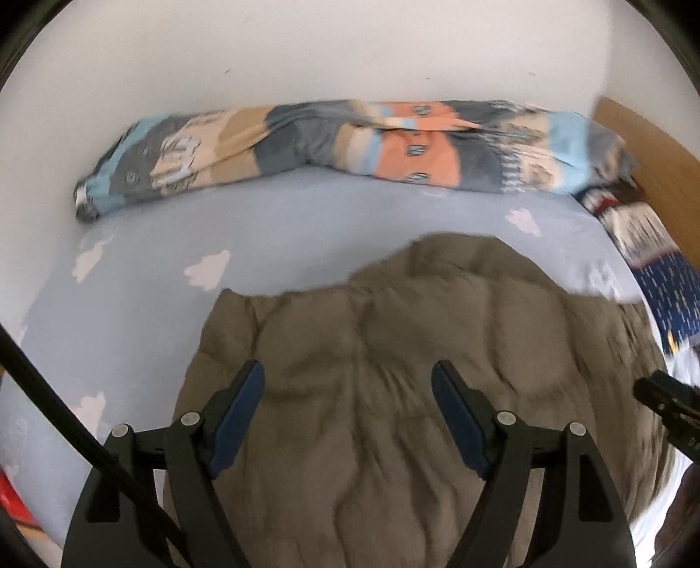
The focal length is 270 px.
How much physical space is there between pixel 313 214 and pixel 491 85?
2.947 ft

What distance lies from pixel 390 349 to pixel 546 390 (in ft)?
0.358

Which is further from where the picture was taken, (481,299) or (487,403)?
(481,299)

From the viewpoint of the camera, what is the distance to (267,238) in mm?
408

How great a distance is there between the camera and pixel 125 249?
1.338 ft

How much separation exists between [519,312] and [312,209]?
0.390 m

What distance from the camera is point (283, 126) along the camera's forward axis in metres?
0.481

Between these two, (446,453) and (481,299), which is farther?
(481,299)

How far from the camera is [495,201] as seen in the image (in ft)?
1.644

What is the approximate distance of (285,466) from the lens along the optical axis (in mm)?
126

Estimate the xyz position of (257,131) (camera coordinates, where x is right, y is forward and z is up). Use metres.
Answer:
(-0.193, 0.476, 0.340)

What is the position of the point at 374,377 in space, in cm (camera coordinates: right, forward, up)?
(1.5, 15.0, -5.0)

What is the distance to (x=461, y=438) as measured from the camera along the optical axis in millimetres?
72

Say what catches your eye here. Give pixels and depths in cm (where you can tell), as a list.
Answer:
- large taupe quilted jacket (394, 306): 16.5 cm
- pale blue bed sheet (145, 245): 41.2 cm
- black cable (66, 415)

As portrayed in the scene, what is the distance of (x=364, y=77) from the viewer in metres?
0.713

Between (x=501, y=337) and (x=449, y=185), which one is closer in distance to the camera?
(x=501, y=337)

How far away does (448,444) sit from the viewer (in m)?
0.122

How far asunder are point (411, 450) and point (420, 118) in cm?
64.2
